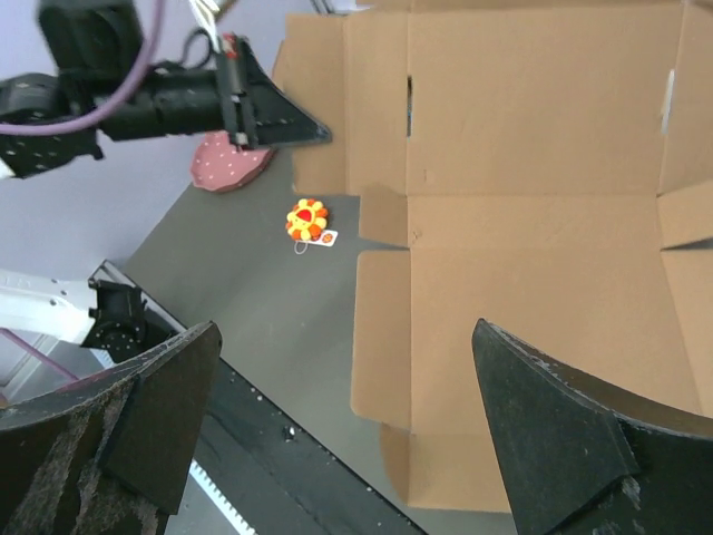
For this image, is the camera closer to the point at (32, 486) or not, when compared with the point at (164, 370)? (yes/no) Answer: yes
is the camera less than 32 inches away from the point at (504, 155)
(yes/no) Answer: yes
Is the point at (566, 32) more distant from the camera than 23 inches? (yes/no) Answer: no
